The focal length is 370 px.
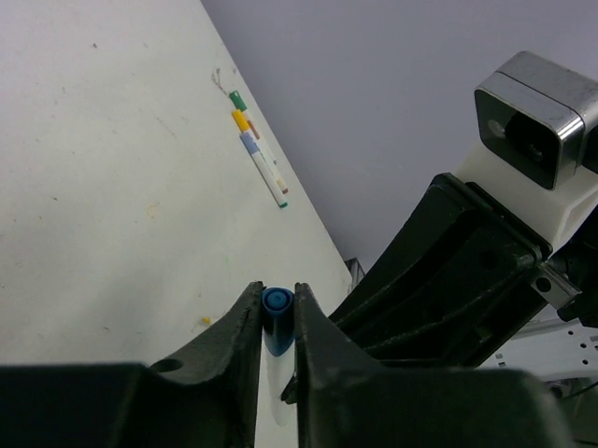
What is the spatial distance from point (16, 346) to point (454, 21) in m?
0.636

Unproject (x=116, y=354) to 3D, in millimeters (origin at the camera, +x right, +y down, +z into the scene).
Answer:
(-127, 86, 243)

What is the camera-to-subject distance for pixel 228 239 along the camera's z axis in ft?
1.322

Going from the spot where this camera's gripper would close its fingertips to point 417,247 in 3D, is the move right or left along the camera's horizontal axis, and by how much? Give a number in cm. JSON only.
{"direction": "right", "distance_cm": 6.0}

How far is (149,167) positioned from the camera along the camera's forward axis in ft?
1.083

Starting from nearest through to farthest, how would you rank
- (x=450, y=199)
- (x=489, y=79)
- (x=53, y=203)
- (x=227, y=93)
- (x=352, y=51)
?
(x=489, y=79) < (x=450, y=199) < (x=53, y=203) < (x=227, y=93) < (x=352, y=51)

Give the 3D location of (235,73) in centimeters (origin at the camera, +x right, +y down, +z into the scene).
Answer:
(-10.9, -24.2, 57.1)

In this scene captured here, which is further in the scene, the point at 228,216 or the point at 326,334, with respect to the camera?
the point at 228,216

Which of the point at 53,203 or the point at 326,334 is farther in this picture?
the point at 53,203

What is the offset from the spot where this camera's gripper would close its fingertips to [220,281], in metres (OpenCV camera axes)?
(-0.077, 0.030, 0.217)

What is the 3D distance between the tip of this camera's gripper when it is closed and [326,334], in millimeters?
59

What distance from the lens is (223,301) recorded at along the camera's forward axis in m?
0.361

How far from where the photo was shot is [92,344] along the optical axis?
23.0cm

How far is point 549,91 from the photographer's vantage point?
126 mm

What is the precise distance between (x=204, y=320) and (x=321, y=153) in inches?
16.95

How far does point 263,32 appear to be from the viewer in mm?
590

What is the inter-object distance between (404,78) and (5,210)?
56.0cm

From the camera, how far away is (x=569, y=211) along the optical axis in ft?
0.479

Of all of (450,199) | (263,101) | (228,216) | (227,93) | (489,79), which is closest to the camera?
(489,79)

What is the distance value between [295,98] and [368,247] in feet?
1.095

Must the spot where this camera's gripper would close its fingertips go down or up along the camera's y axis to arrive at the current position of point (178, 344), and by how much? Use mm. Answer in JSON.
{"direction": "down", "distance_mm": 71}

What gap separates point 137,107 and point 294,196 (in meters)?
0.312

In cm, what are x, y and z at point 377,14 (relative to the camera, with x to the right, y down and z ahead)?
(11.1, -32.6, 55.4)

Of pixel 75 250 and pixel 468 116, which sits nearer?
pixel 75 250

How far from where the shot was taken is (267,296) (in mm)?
122

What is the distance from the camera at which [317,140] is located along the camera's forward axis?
0.665 m

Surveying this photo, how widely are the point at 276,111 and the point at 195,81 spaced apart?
0.217 metres
